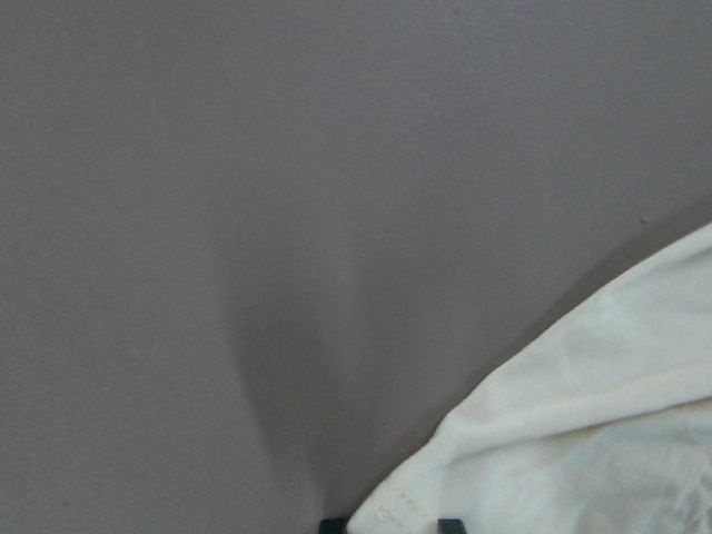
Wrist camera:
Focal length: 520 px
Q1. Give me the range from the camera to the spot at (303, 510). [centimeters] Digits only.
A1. 15

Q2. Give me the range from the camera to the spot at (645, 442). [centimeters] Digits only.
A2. 17

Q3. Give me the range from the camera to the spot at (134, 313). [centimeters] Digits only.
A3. 14

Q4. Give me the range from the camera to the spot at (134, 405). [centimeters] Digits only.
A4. 14

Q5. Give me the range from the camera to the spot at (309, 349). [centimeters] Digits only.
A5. 15

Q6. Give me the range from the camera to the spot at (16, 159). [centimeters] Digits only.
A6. 13

